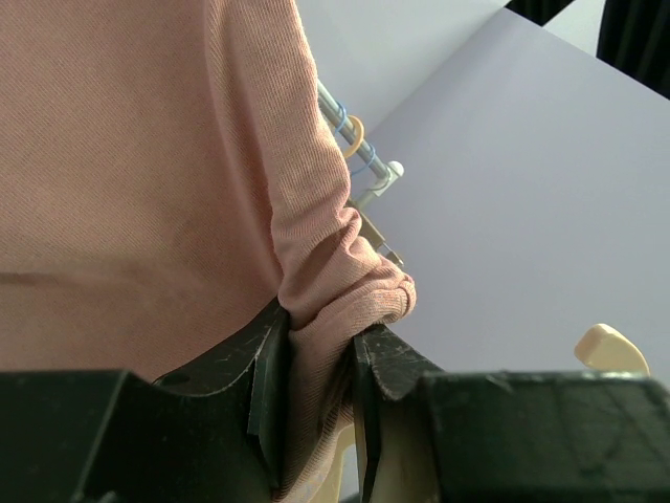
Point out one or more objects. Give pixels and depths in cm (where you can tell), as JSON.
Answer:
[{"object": "cream hanger", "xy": [606, 349]}, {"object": "pink cloth", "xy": [335, 272], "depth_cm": 11.1}]

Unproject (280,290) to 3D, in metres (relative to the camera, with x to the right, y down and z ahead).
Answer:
(-0.017, 0.010, 0.121)

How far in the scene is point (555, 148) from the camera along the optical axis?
0.738 meters

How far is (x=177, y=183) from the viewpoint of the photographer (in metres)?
0.127

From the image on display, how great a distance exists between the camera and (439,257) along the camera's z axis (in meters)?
0.796

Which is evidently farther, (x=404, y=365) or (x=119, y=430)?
(x=404, y=365)

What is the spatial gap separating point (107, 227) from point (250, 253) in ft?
0.142

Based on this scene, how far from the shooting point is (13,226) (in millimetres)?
115

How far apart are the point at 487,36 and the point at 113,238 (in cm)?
93.6

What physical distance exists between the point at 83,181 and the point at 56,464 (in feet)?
0.359

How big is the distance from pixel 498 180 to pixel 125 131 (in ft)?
2.490

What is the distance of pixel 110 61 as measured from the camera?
11.1cm

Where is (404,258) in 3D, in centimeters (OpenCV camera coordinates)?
(13.4, 0.2, 82.8)

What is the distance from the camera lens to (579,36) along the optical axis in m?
1.039

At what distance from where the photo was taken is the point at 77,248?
12.1 cm

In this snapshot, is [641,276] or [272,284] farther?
[641,276]

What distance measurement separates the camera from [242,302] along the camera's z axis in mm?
139
